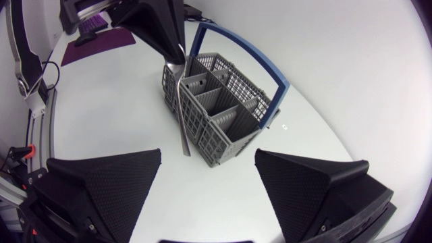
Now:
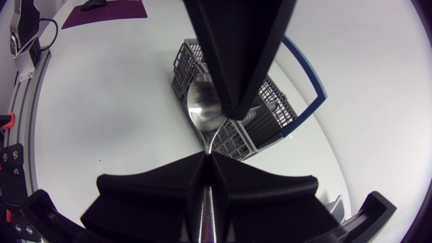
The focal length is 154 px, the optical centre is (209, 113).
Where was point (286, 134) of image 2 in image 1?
[262, 125]
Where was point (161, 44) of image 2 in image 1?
[151, 66]
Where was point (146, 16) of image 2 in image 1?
[134, 42]
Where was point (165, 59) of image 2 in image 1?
[157, 80]
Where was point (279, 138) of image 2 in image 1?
[256, 130]
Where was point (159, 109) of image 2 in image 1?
[156, 123]
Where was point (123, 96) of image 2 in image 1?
[125, 117]
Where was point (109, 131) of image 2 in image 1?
[116, 147]
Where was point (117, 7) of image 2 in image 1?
[107, 38]
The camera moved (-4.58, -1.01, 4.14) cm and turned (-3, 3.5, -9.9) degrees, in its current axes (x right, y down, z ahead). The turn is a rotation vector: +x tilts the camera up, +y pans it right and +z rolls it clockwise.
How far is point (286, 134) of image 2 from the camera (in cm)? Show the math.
Match in image 1: (262, 125)
Lens distortion: too large to triangulate
Estimated depth ~ 20.5 cm
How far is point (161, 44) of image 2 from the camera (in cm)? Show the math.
Match in image 1: (151, 66)
Lens distortion: too large to triangulate
Estimated depth ~ 40.1 cm
